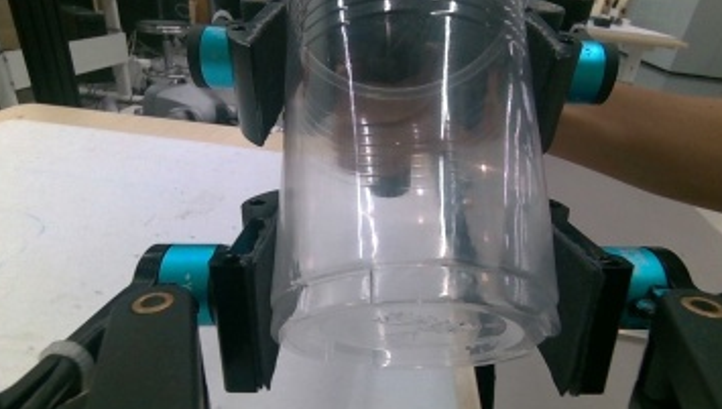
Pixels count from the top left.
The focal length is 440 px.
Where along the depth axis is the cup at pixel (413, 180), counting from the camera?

8.0 cm

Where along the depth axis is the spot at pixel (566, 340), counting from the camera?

8.6 cm

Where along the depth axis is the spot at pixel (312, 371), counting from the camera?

24.3 cm

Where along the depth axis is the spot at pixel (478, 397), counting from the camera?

24.7 cm

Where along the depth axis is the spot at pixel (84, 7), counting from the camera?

253.1 cm

